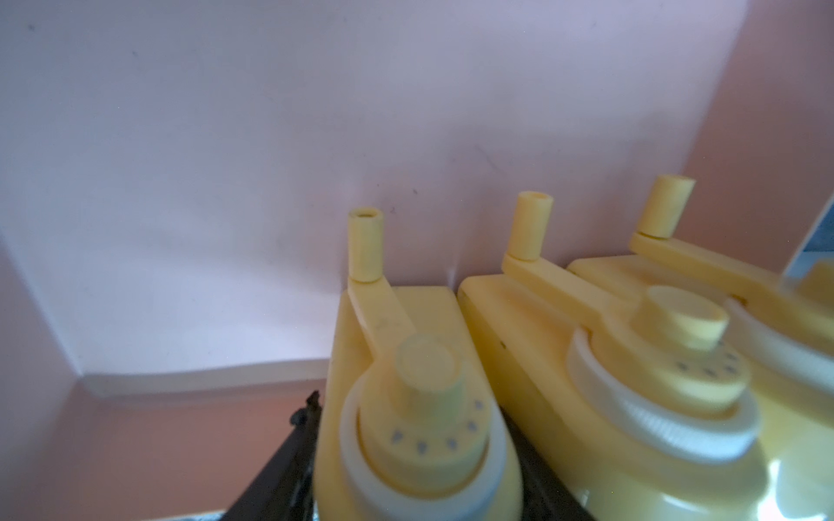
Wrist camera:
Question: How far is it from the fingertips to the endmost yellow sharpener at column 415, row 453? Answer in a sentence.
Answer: Distance from the claw tips to the endmost yellow sharpener at column 415, row 453 is estimated at 48 mm.

